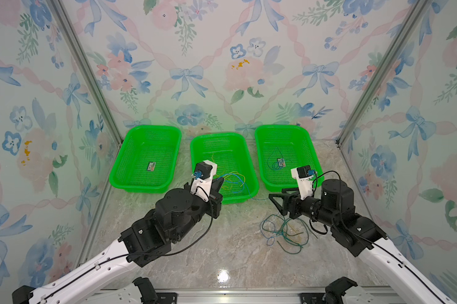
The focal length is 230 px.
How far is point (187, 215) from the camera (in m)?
0.461
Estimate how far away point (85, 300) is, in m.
0.437
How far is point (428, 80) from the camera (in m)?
0.799
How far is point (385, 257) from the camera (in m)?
0.478
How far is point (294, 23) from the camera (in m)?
0.833
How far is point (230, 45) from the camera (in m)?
0.891
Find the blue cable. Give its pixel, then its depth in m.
(272, 159), 1.155 m
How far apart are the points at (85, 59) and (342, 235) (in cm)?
105.4
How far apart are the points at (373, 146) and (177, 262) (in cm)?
96.1
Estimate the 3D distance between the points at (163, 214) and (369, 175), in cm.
100.8
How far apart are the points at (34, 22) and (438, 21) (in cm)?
125.3
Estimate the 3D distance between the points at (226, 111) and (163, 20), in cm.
46.6
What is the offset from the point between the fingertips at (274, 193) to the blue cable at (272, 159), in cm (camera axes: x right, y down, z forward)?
9.5, -11.8, 41.7
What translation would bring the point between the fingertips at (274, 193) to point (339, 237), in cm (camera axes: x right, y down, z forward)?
10.1, 7.7, -19.9
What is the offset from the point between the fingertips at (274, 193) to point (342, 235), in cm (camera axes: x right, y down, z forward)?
10.3, 7.1, -20.6
